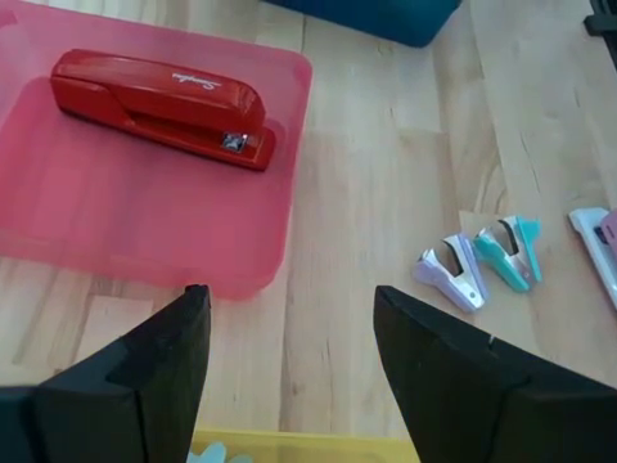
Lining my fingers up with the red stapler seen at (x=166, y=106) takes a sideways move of 78 millimetres to the left.
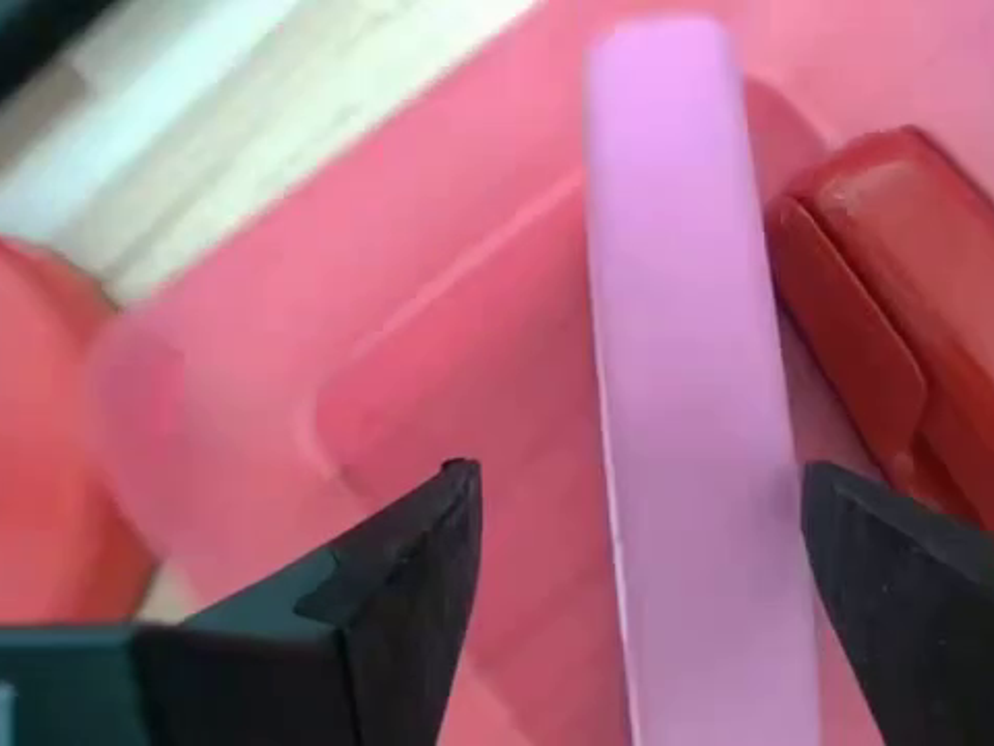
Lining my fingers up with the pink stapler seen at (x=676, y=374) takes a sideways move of 5 millimetres to the right.
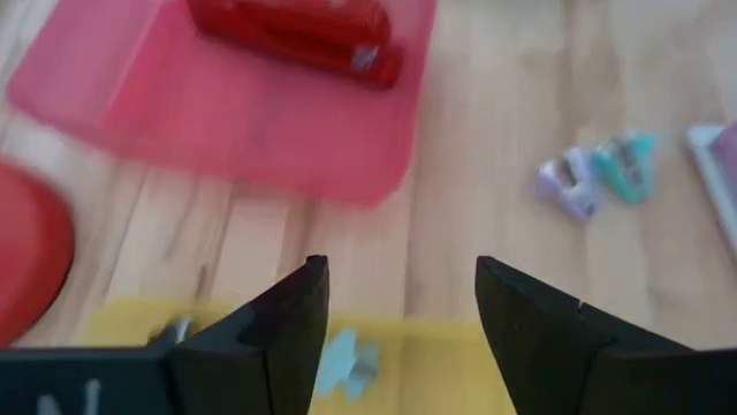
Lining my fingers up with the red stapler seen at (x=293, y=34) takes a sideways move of 73 millimetres to the left.
